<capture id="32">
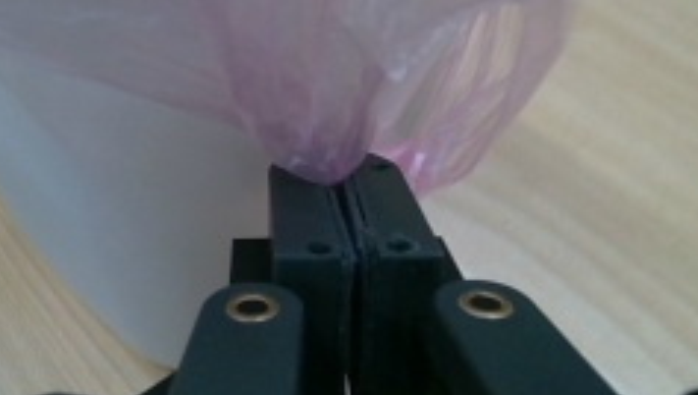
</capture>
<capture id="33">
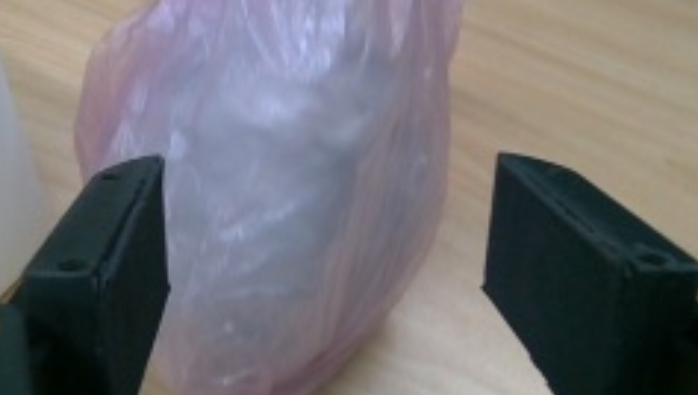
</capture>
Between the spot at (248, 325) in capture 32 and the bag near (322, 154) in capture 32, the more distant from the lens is the bag near (322, 154) in capture 32.
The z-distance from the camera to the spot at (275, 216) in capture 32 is 9cm.
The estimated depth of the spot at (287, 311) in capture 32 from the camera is 7cm.
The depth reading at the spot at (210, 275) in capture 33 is 17cm.
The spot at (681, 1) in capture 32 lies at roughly 32cm from the camera.
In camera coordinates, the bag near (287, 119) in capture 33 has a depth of 16cm.
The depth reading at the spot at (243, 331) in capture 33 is 17cm.
